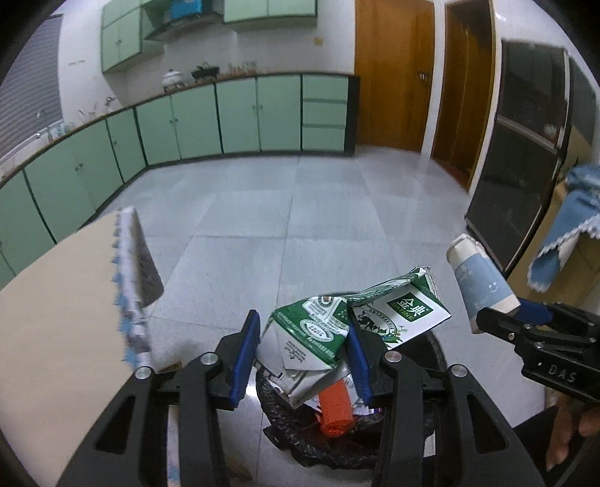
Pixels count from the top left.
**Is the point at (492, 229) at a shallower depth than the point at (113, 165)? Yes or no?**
Yes.

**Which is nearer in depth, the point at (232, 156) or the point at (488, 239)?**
point at (488, 239)

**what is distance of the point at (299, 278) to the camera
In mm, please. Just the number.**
899

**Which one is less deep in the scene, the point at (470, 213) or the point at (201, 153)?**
point at (470, 213)

